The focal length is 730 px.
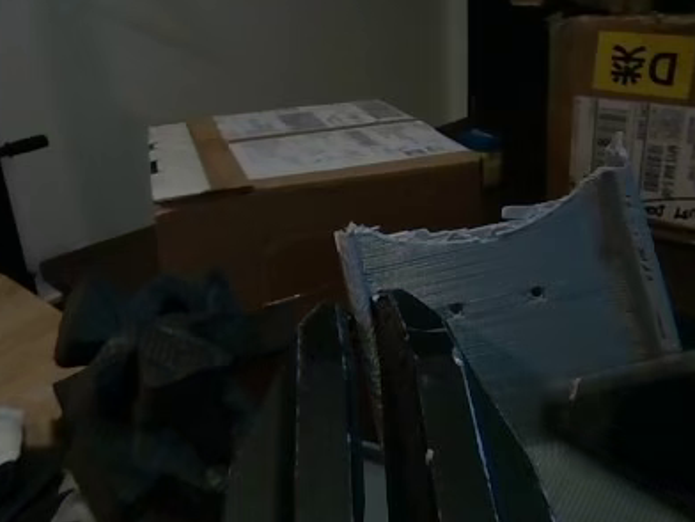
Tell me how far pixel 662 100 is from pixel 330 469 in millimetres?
574

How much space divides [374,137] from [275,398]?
1.509 feet

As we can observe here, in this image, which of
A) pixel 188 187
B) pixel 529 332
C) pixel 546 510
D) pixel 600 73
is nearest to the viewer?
pixel 546 510

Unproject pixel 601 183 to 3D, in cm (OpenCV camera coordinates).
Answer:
(5.6, -1.7, 16.2)

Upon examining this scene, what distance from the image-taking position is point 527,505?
0.240 ft

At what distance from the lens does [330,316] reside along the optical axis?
10.2 centimetres

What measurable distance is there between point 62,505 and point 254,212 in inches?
9.14

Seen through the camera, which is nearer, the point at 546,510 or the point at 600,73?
the point at 546,510

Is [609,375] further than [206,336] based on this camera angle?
No

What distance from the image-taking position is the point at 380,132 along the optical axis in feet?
1.77

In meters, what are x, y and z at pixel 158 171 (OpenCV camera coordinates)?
(-0.122, -0.058, 0.457)

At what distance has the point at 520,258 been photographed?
142 millimetres

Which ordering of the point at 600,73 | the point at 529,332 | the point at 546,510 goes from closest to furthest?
the point at 546,510 < the point at 529,332 < the point at 600,73

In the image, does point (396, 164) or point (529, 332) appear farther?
point (396, 164)

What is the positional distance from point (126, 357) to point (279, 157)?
0.27 metres

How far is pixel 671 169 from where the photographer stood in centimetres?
58.7

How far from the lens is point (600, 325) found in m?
0.15

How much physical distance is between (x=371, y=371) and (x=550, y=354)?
1.88 inches

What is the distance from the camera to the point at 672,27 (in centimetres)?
55.0

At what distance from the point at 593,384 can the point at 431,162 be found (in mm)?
342

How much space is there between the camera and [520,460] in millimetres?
78

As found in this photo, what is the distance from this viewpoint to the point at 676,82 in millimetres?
562

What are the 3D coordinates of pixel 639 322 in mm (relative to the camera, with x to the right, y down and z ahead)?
(59, 12, 152)
